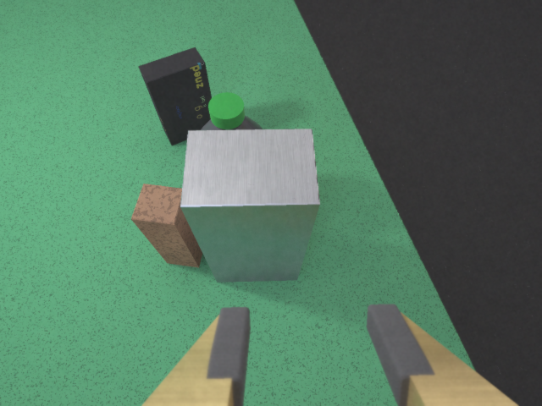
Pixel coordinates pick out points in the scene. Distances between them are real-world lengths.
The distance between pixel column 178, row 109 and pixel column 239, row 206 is 25.2 cm.
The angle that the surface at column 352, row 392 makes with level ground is 0 degrees.
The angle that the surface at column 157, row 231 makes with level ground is 90 degrees.
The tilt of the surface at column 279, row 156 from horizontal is 0 degrees.
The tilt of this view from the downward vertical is 28 degrees.
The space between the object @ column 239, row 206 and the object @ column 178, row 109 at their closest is 14.5 cm.
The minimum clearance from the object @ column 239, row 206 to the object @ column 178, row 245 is 1.5 cm.
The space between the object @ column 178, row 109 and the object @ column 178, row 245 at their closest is 13.3 cm.
